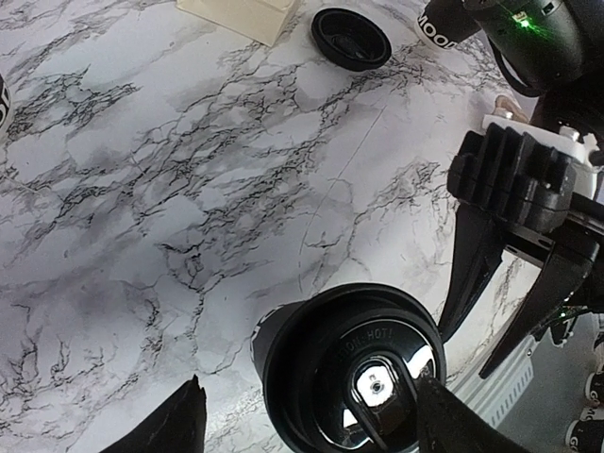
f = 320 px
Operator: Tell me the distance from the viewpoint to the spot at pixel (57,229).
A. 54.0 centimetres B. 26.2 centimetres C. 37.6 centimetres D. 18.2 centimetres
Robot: D
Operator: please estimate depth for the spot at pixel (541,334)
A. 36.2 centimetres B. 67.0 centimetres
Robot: A
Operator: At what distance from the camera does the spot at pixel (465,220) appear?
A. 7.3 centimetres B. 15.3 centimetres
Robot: B
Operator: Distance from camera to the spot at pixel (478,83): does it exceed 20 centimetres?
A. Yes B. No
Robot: A
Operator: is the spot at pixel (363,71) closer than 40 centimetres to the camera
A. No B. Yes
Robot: B
